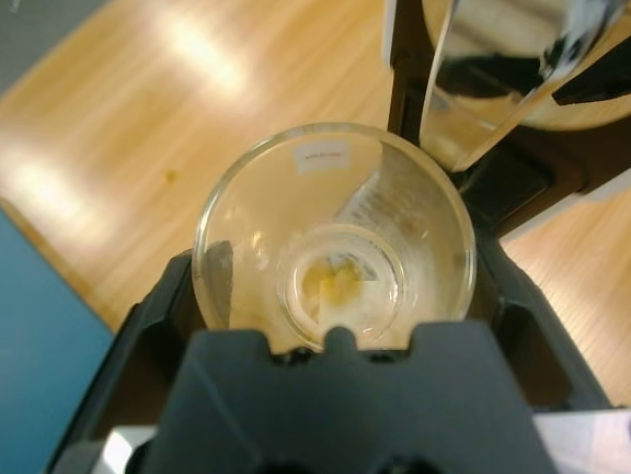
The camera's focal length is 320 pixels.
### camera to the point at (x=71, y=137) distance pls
28.9 cm

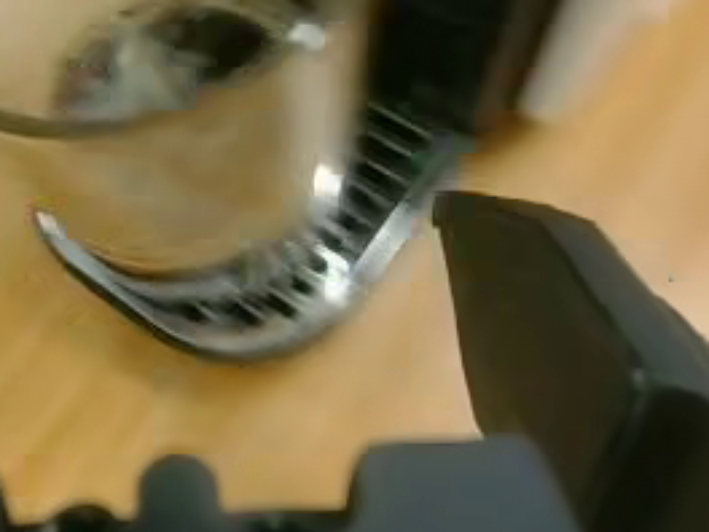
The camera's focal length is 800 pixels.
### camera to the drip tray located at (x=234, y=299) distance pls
16.5 cm

